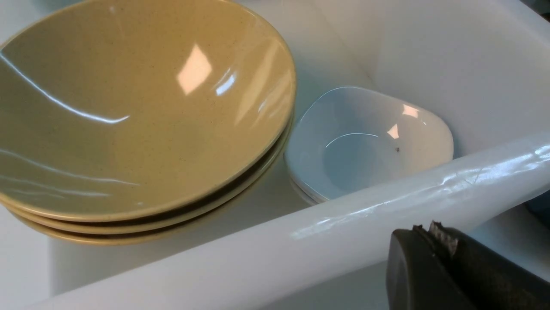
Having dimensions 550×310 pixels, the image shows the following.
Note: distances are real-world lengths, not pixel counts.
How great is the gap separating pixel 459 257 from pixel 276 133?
153 millimetres

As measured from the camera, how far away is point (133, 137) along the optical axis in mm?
324

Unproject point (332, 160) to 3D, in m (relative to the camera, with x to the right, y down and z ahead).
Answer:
(0.047, 0.001, 0.322)

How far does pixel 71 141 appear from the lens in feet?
0.980

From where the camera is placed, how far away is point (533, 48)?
225 millimetres

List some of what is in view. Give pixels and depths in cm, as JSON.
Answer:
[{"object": "white dish", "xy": [365, 142], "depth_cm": 33.2}, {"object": "tan bowl", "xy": [128, 107], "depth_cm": 33.5}]

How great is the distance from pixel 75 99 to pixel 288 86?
177 millimetres

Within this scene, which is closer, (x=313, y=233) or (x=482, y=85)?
(x=313, y=233)

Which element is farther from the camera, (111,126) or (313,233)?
(111,126)

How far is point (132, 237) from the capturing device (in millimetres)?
216

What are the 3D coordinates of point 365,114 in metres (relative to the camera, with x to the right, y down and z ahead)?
(0.077, -0.039, 0.336)

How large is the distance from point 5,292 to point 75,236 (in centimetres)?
11.2

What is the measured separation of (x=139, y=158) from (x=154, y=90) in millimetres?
67

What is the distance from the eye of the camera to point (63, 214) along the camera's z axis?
0.658ft

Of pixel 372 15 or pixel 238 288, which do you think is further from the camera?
pixel 372 15

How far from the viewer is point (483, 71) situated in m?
0.266

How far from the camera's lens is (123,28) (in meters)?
0.326

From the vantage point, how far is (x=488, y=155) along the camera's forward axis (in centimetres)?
17.7
